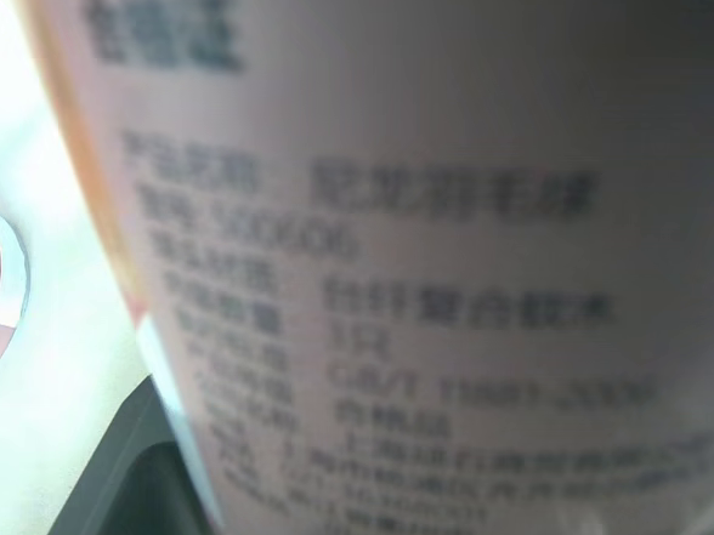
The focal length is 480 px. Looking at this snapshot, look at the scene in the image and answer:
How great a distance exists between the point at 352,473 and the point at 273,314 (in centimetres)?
2.6

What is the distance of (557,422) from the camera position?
0.162 feet

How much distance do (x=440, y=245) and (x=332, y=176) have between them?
1.0cm

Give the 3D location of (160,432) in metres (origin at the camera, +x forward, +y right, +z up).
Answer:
(0.067, -0.028, -0.023)

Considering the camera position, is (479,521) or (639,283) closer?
(639,283)

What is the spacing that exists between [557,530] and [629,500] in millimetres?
10

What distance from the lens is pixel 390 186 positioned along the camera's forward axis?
37 millimetres

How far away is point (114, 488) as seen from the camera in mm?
62

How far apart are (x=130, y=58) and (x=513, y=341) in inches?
1.61

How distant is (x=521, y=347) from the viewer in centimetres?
4.3

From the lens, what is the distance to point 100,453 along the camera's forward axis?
0.07 m

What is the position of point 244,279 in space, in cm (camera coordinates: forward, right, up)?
(4.6, -1.1, -0.1)

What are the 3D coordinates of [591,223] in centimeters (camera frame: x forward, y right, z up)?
(3.7, 1.9, 0.3)

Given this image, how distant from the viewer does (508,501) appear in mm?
62

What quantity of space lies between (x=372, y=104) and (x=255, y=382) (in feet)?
0.11

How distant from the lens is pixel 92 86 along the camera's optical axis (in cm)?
4.4

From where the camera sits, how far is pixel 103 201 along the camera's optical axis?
53mm

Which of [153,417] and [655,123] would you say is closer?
[655,123]

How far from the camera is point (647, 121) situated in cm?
3.3

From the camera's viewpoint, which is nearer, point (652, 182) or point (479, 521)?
point (652, 182)
